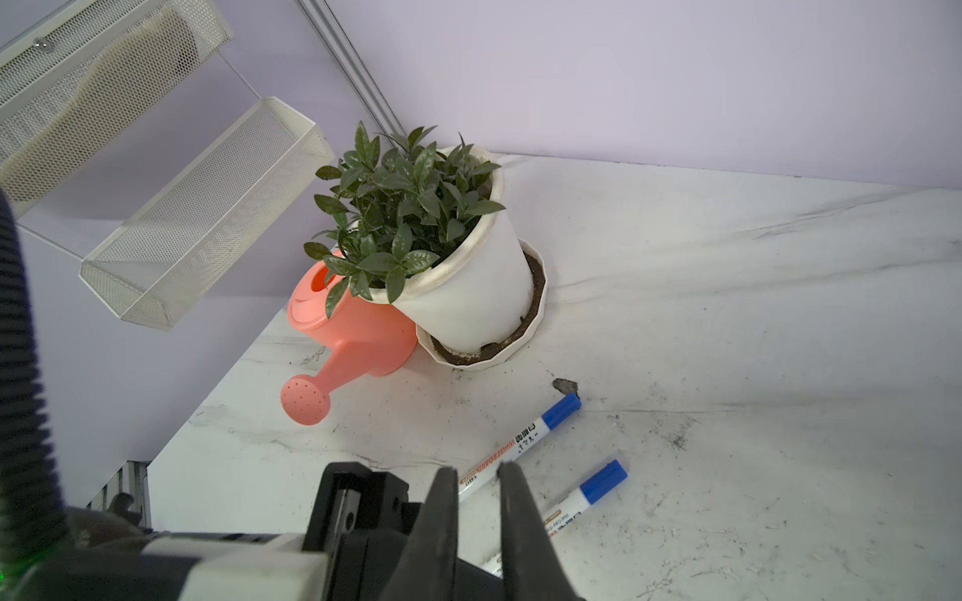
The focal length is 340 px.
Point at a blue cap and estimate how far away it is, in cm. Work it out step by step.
Position in the image: (569, 403)
Endpoints: (545, 423), (578, 397)
Size in the image = √((578 - 545)² + (423 - 397)²) = 42 px
True size ≈ 3.4 cm
Distance from the camera = focal length · true size / size in the image = 340 · 3.4 / 42 = 27.5 cm
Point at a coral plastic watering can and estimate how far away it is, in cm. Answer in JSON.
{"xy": [369, 334], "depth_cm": 36.0}
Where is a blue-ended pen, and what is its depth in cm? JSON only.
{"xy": [479, 477], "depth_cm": 28.6}
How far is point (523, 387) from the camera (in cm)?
32.4
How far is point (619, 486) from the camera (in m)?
0.25
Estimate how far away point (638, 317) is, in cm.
31.0
